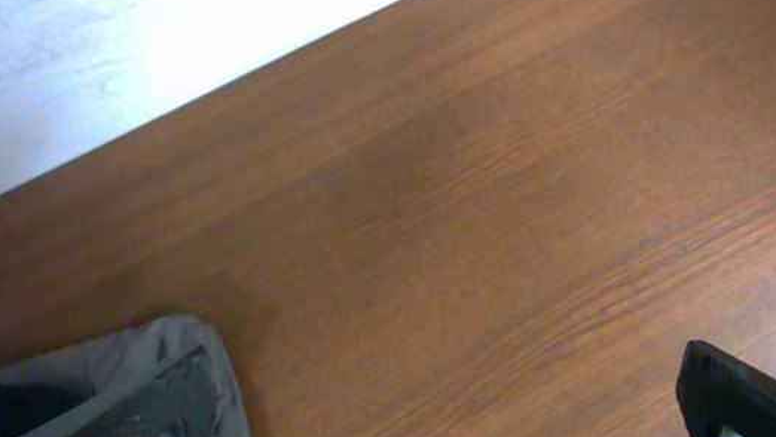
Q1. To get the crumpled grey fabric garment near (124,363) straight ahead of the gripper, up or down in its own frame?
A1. down

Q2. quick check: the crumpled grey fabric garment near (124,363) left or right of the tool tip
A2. left

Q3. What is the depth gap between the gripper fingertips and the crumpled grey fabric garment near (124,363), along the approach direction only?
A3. 0.218 m

